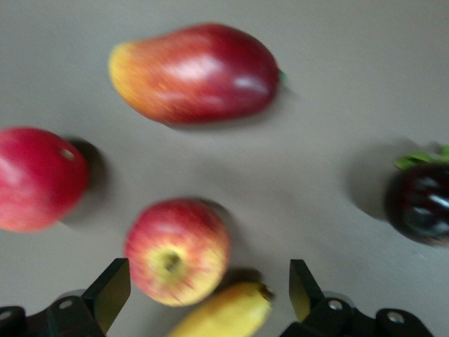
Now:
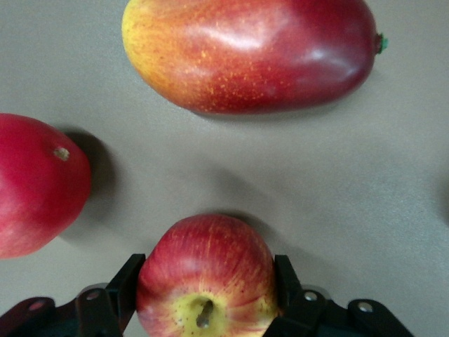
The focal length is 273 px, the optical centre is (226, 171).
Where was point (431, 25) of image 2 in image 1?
[330, 58]
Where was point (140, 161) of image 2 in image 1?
[125, 161]
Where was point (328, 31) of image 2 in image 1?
[240, 69]
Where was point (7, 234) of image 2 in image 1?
[30, 210]
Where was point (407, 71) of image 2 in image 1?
[316, 90]
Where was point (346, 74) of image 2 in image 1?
[256, 95]
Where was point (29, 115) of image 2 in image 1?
[41, 128]
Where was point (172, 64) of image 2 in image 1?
[142, 92]
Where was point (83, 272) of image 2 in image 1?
[82, 250]
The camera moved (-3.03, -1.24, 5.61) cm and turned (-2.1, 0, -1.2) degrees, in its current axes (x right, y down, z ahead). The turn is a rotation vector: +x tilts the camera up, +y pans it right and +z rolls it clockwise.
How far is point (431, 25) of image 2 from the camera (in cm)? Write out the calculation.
Same point in image 1: (330, 58)
Lens distortion: small
With the camera's turn undone = (330, 58) rotated by (2.1, 0, 1.2) degrees = (334, 48)
Disparity in x = 334 - 431 = -97 px
Pixels from centre = 334 - 226 = 108 px
Depth = (focal length * move right - pixels from centre * move ahead) / disparity = (273 * (-3.03) - 108 * 5.61) / (-97) = (-827.19 - 605.88) / (-97) = -1433.07 / (-97) = 14.8 cm
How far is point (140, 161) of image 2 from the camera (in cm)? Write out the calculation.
Same point in image 1: (125, 161)
Lens distortion: small
With the camera's turn undone = (125, 161) rotated by (2.1, 0, 1.2) degrees = (125, 149)
Disparity in x = 125 - 140 = -15 px
Pixels from centre = 125 - 226 = -101 px
Depth = (focal length * move right - pixels from centre * move ahead) / disparity = (273 * (-3.03) - (-101) * 5.61) / (-15) = (-827.19 - (-566.61)) / (-15) = -260.58 / (-15) = 17.4 cm
